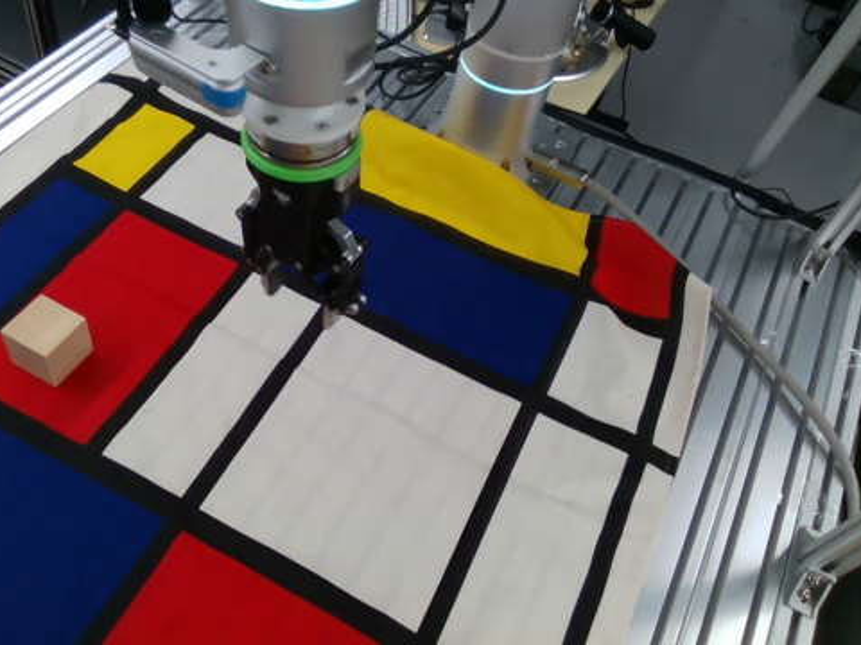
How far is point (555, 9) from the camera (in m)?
0.929
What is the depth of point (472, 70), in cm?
102.4
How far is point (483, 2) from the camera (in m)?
0.969
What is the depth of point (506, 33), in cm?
95.8
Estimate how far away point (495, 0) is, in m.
0.948
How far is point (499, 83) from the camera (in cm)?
101.0
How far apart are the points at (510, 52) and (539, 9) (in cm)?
6.2
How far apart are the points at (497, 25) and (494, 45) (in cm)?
2.5
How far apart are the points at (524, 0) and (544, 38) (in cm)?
5.4
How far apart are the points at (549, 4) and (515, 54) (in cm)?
7.1
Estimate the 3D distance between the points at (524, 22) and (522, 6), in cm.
1.9
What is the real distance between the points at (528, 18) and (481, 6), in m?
0.066
